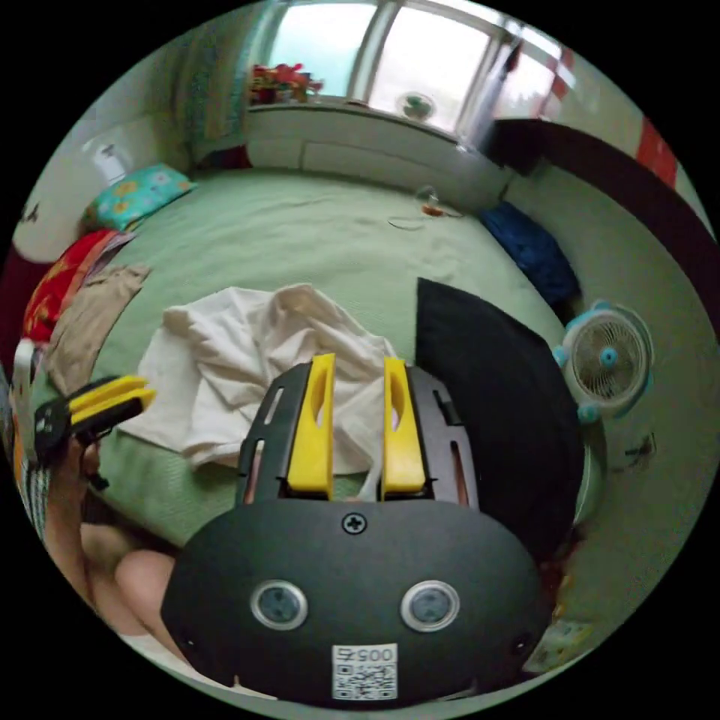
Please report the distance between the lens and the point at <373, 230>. Roughly 610 mm.
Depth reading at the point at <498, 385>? Roughly 214 mm.
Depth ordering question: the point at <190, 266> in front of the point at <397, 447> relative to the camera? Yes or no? No.
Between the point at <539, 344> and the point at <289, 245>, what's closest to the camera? The point at <539, 344>.
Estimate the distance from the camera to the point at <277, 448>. Roughly 69 mm.
